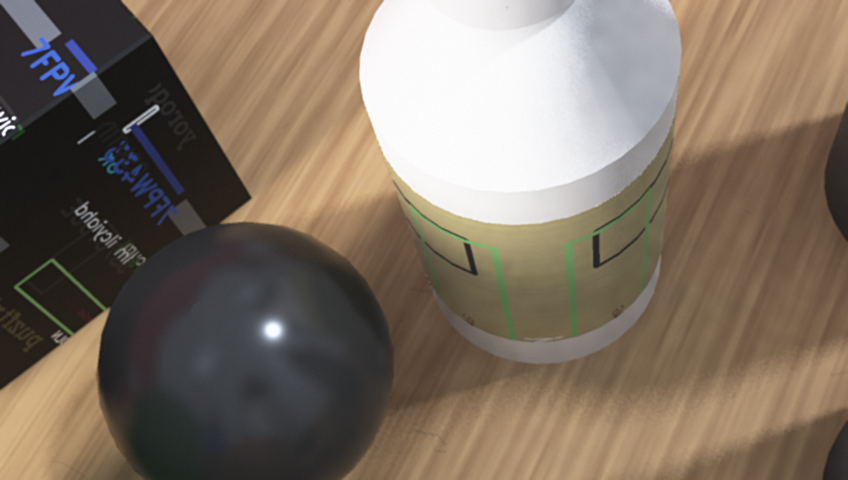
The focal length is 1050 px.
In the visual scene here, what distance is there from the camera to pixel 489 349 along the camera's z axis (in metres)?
0.267

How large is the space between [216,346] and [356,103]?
4.80 inches

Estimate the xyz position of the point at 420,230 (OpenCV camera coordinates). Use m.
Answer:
(-0.001, -0.002, 0.226)

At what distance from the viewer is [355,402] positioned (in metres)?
0.221

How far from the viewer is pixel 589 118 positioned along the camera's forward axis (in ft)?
0.603

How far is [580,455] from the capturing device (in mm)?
254

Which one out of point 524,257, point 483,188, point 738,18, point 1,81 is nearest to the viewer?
point 483,188

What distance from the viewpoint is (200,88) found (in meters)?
0.324

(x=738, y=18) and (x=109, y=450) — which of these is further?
(x=738, y=18)

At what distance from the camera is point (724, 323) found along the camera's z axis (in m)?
0.264

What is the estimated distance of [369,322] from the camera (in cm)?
22.8

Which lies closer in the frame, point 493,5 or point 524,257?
point 493,5

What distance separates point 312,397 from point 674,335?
100 millimetres

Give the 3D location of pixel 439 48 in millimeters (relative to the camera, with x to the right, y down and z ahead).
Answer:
(3, -33, 182)

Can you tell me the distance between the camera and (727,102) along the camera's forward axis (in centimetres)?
29.3

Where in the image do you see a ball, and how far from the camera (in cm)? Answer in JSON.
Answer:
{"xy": [245, 359], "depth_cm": 20.9}

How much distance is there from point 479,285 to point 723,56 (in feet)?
0.388

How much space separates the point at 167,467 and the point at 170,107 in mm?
88
